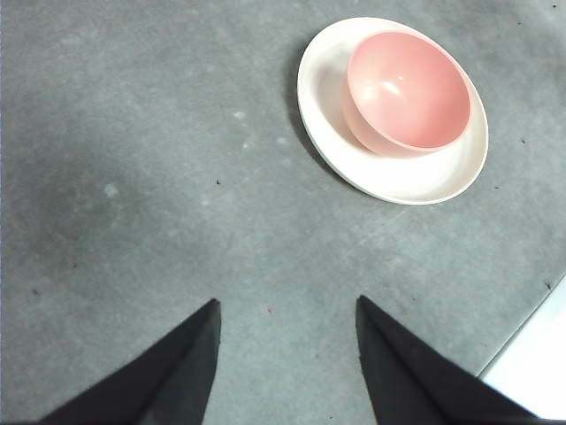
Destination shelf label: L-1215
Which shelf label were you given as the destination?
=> The destination shelf label is L-1215.
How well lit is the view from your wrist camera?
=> Bright and evenly lit
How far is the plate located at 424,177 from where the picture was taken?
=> 396 millimeters
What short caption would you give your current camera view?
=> A pink bowl rests on an off-white plate on a grey surface.
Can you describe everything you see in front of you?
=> I see a mottled grey surface with an off-white plate near the top right, and a pink bowl tipped at an angle on it. My two dark gripper fingers reach in from the bottom edge. A plain white area shows in the lower right corner.
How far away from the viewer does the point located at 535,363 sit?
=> 361 millimeters
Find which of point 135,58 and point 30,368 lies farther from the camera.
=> point 135,58
